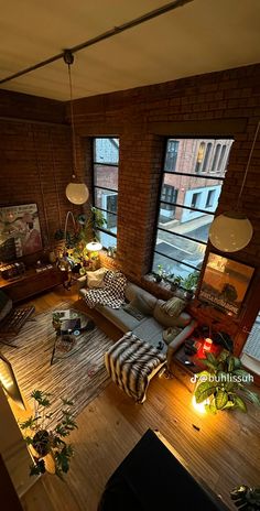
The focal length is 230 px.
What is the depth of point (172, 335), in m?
3.46
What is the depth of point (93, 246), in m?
4.45
